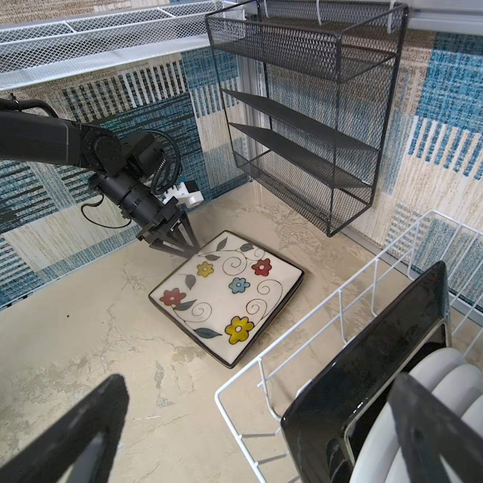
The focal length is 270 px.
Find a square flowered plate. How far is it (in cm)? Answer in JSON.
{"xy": [228, 290], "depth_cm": 51.3}
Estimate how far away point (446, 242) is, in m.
0.482
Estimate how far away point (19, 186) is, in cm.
54.1
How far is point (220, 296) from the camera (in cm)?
50.4
